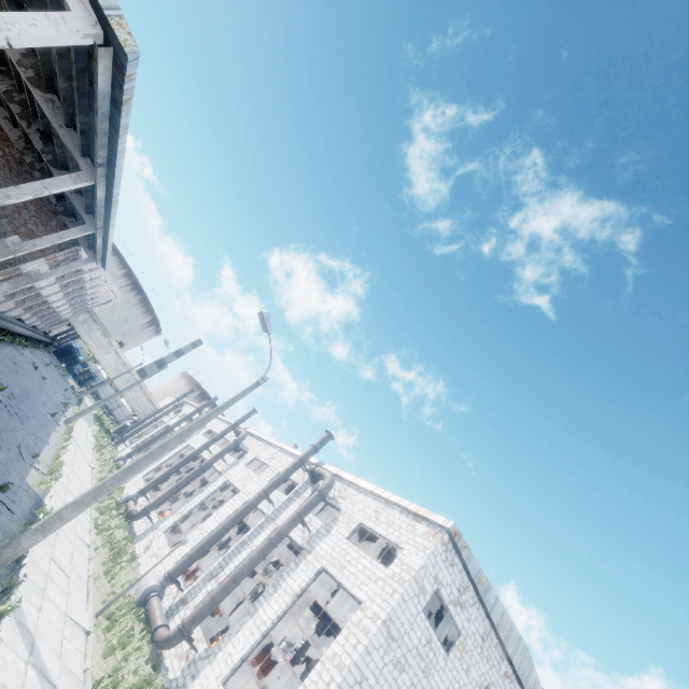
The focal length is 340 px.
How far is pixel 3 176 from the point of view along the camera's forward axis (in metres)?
21.2

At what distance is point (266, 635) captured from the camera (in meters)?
13.6

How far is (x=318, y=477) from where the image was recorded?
1961 centimetres

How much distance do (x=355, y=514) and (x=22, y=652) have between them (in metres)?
12.3

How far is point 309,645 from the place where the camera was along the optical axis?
3053 centimetres

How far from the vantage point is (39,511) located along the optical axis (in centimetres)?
1324

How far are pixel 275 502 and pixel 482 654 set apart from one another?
41.2 feet

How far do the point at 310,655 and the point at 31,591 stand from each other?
2942cm

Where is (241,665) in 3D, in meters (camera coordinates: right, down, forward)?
(-3.89, 12.17, 13.05)

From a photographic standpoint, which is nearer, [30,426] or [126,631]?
[126,631]

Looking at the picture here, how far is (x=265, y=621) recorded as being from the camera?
1404 centimetres

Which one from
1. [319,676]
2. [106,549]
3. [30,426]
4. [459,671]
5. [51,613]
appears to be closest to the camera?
[51,613]

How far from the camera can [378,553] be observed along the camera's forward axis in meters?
23.8

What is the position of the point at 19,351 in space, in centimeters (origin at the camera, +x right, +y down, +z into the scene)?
(-2941, 63, 3122)

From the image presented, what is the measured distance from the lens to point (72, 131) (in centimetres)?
1220

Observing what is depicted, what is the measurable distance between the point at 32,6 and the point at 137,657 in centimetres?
2085

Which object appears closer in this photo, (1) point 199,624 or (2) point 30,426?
(1) point 199,624

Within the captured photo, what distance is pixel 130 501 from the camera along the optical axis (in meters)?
27.3

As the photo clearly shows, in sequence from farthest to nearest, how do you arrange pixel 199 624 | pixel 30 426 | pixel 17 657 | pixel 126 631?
pixel 30 426 → pixel 199 624 → pixel 126 631 → pixel 17 657

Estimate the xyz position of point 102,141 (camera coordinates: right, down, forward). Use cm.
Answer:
(-705, -592, 1005)

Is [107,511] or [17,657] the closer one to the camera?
[17,657]

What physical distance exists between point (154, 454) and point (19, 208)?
2112 cm

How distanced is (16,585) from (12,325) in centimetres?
2654
